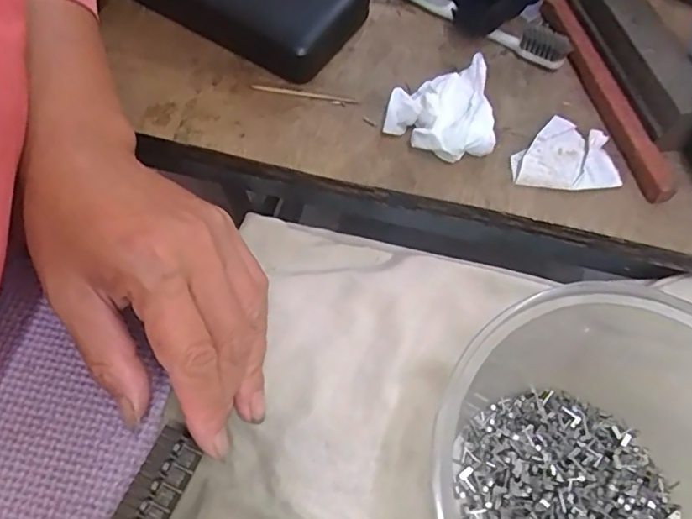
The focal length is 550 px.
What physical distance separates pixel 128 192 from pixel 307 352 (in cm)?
10.6

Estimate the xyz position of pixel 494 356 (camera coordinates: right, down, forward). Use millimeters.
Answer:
(72, 47, 267)

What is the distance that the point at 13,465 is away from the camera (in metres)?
0.234

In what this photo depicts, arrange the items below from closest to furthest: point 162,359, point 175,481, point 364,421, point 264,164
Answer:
point 162,359, point 175,481, point 364,421, point 264,164

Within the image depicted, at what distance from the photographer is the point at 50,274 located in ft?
0.700

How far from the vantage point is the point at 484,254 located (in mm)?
292

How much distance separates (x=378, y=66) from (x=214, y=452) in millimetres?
223

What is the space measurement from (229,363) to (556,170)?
184mm

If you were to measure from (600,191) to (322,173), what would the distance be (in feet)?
0.464

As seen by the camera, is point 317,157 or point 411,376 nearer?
point 411,376

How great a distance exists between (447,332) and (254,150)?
132mm

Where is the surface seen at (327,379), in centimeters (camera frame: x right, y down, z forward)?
(-0.9, 5.5, 25.2)

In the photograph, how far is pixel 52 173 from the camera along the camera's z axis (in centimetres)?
21.7

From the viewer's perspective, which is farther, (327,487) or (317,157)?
(317,157)

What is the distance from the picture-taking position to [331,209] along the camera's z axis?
29.5 cm

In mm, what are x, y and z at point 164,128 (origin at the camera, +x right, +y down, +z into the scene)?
(-94, -67, 287)

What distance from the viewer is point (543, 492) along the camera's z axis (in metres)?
0.232

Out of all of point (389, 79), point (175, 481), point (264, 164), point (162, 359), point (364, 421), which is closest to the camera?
point (162, 359)

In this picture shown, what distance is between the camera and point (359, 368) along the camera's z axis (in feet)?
0.837

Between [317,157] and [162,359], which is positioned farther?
[317,157]

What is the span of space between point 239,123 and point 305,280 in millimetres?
89

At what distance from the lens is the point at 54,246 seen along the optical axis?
21.0 centimetres

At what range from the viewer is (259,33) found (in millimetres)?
295
